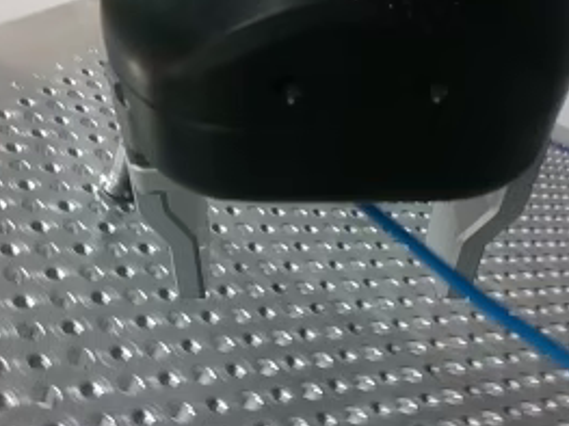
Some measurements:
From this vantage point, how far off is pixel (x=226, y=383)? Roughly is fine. The camera is 25 cm from pixel (x=226, y=383).
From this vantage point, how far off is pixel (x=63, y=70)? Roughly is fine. The camera is 38 cm from pixel (x=63, y=70).
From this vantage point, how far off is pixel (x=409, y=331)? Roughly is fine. The camera is 32 cm from pixel (x=409, y=331).
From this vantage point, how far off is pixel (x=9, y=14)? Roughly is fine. The camera is 135 cm from pixel (x=9, y=14).
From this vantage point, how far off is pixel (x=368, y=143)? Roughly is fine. The camera is 9 cm from pixel (x=368, y=143).
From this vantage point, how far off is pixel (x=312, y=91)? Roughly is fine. The camera is 8 cm from pixel (x=312, y=91).
